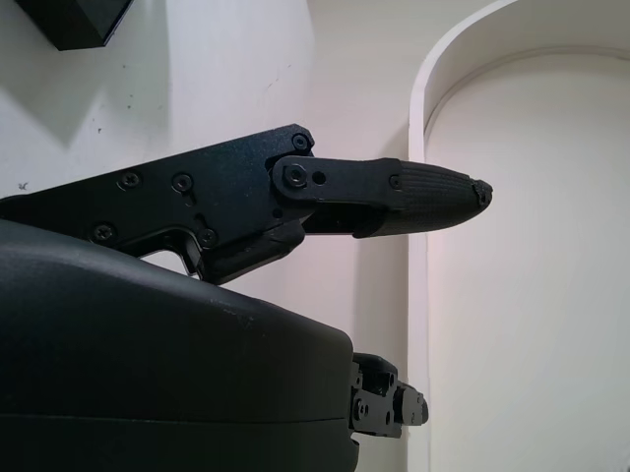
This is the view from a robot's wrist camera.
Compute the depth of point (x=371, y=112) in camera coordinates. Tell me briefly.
Maybe 1.215 m.
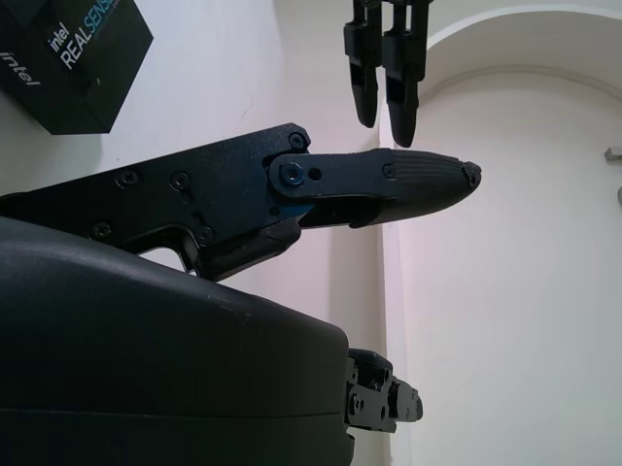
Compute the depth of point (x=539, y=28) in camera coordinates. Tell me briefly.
Maybe 1.098 m.
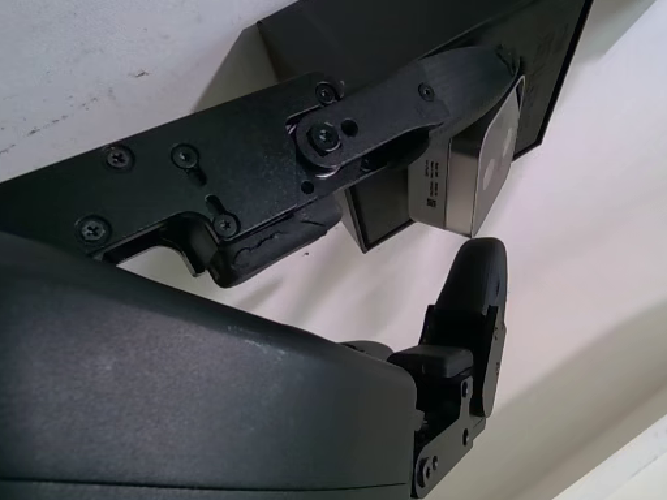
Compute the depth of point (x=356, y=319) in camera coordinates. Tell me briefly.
Maybe 0.400 m.
